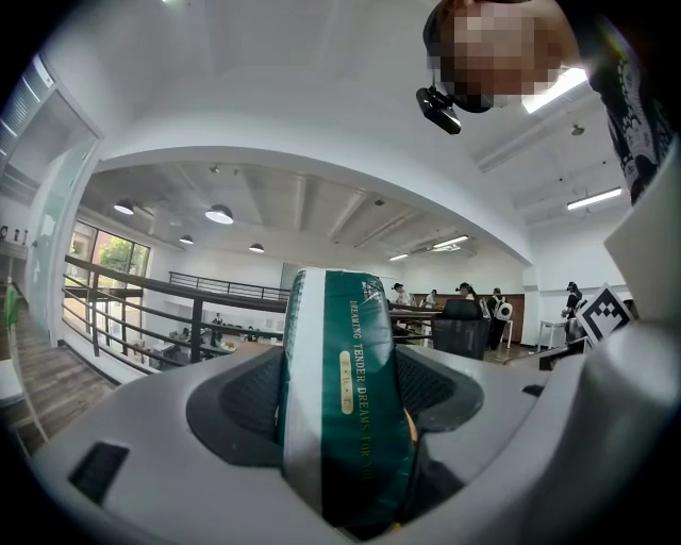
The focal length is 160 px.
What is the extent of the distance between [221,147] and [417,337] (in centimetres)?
242.5

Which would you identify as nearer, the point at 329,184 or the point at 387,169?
the point at 387,169

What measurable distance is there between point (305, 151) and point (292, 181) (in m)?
2.996

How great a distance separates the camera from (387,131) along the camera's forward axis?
4.886 ft

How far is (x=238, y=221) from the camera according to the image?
5.686 meters

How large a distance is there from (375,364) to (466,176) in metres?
3.041

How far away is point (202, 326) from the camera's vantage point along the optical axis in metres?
0.890

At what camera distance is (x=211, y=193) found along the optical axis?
12.629 ft

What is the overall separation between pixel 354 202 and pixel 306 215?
1991 millimetres

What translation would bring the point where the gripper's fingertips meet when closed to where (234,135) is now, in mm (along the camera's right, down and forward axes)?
(-896, -1220, 882)

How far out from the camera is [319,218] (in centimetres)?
553.7

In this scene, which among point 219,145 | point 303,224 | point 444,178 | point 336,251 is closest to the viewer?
point 219,145

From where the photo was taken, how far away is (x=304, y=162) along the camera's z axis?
3.891ft

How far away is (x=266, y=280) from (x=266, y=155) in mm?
5578

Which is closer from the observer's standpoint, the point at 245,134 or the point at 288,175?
the point at 245,134

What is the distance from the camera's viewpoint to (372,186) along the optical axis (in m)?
1.422

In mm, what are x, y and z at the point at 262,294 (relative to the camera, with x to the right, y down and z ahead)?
(-3018, 920, 6039)

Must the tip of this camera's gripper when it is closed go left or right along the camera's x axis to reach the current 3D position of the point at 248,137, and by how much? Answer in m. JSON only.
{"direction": "left", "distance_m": 0.766}

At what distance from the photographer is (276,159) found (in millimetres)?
1149

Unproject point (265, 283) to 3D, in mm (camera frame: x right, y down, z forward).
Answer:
(-2859, 489, 6021)

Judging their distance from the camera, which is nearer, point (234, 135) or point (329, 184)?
point (234, 135)

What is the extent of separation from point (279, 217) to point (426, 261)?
5.800 m

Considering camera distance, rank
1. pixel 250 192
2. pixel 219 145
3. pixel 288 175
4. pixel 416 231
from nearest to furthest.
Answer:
pixel 219 145, pixel 288 175, pixel 250 192, pixel 416 231

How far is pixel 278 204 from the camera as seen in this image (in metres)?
4.772

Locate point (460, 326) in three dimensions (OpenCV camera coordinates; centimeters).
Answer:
(98.9, 44.6, 108.5)

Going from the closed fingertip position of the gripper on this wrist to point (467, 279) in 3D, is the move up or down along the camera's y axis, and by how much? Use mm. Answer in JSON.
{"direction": "down", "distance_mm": 207}

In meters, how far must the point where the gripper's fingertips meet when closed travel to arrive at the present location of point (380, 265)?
7.166
